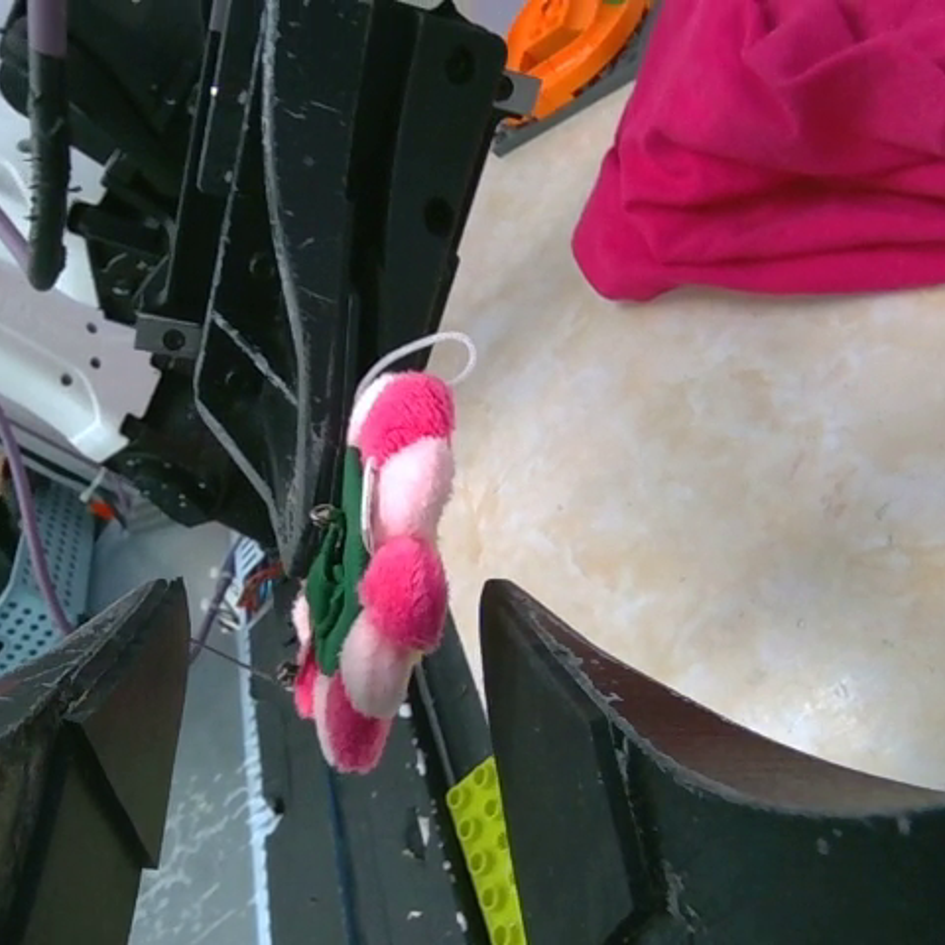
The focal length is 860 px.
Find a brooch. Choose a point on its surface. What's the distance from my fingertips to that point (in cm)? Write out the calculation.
Where the fingertips would meet: pixel (328, 596), depth ≈ 14.9 cm
Brooch: pixel (384, 569), depth ≈ 12.5 cm
Forward = object depth - fingertip depth = 12.5 - 14.9 = -2.4 cm
Right of the fingertips ≈ 0.9 cm
Down from the fingertips ≈ -0.7 cm
Distance = √(forward² + right² + down²) = √((-2.4)² + 0.9² + (-0.7)²) = 2.7 cm
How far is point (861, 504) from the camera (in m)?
0.292
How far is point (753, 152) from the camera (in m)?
0.331
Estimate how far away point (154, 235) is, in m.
0.318
